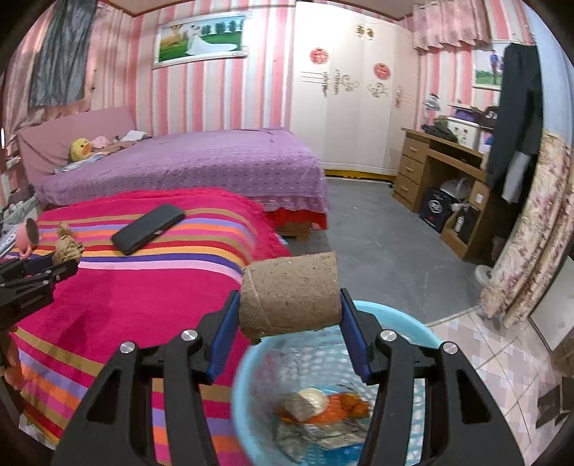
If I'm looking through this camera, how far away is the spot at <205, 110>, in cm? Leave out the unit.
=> 243.6
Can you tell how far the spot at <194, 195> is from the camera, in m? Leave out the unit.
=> 0.478
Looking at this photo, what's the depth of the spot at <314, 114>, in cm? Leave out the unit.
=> 210.0
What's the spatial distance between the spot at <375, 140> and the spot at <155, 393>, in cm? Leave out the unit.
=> 274.9
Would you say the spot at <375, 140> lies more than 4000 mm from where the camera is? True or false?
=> false
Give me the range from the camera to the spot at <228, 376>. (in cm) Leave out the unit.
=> 18.4
